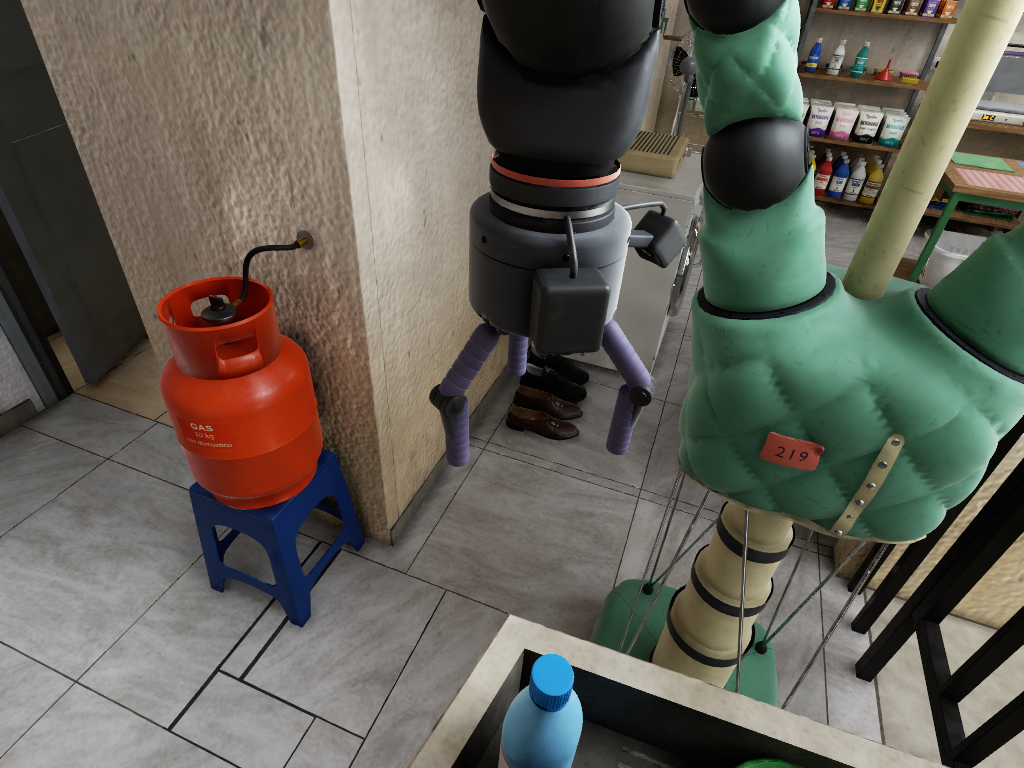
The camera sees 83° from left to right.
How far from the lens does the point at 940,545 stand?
1636 millimetres

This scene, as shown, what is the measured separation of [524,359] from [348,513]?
1.44 metres

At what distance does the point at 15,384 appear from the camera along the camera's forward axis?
6.979 feet

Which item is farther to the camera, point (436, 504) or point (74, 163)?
point (74, 163)

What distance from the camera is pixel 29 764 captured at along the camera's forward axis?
1.31 meters

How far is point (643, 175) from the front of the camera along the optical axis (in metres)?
2.28

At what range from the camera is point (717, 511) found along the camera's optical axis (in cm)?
202.7

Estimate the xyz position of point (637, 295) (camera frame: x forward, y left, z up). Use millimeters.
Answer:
(2411, -523, 369)

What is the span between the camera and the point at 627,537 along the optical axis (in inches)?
75.42

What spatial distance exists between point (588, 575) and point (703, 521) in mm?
481

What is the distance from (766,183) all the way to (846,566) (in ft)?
5.22

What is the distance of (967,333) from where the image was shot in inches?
25.39

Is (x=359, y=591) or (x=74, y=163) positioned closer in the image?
(x=359, y=591)

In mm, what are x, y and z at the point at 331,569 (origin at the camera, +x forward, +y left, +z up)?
(1755, 548, -563)

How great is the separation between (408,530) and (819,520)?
4.519ft

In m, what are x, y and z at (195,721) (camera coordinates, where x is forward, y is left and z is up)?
(1.399, 0.765, -0.816)

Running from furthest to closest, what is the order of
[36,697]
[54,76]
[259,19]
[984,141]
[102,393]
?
1. [984,141]
2. [102,393]
3. [36,697]
4. [54,76]
5. [259,19]

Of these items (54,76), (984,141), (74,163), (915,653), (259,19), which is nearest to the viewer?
(259,19)

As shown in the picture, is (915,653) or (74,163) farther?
(74,163)

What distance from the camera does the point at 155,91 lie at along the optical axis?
119.5cm

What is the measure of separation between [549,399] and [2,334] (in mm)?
1995

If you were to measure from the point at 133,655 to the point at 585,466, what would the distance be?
148.1cm

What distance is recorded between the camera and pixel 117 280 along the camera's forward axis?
8.061 ft
